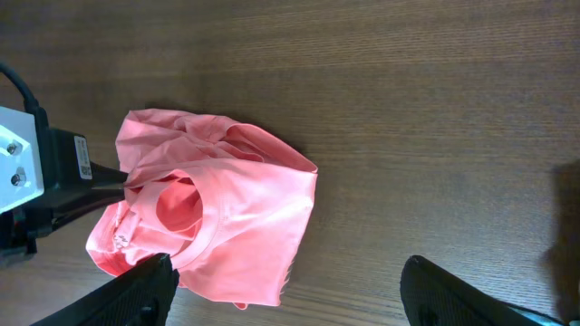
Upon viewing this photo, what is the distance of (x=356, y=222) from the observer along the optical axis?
30.7 cm

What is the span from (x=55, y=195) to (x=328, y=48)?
26.7cm

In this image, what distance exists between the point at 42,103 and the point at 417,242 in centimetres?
51.5

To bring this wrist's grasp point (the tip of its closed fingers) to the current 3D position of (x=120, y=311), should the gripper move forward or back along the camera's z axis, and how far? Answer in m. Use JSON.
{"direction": "back", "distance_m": 0.029}

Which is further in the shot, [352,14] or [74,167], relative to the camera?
[352,14]

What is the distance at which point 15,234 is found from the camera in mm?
193

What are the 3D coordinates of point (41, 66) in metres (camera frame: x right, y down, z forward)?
(-0.345, -0.134, 0.408)

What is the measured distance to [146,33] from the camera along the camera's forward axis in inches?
14.29

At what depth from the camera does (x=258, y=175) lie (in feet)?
0.86

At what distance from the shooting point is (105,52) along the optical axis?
1.244ft

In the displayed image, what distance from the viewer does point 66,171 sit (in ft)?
0.59

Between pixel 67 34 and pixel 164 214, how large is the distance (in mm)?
317

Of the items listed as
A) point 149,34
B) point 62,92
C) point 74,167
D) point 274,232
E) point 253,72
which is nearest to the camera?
point 74,167

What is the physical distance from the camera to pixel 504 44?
268 mm

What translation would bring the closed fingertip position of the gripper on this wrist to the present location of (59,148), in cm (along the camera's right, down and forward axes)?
(-14.0, -4.3, 8.4)

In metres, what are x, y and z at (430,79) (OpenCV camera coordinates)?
(0.139, -0.081, 0.285)

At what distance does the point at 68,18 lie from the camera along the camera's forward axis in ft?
1.29

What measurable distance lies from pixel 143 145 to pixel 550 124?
40.1cm

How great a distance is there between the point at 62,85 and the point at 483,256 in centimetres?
54.6

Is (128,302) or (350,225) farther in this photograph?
(350,225)

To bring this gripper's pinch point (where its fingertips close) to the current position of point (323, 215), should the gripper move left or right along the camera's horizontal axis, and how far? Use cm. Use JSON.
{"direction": "right", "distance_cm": 3.8}

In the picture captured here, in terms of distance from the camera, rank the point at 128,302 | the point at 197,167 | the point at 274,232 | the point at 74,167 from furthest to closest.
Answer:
the point at 274,232 > the point at 197,167 > the point at 74,167 > the point at 128,302

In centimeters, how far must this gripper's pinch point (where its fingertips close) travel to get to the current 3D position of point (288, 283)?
25.4

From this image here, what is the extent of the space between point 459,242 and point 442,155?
8.6cm

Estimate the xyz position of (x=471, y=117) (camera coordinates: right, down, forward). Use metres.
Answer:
(0.175, -0.043, 0.277)

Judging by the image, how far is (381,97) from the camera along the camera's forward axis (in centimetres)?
29.6
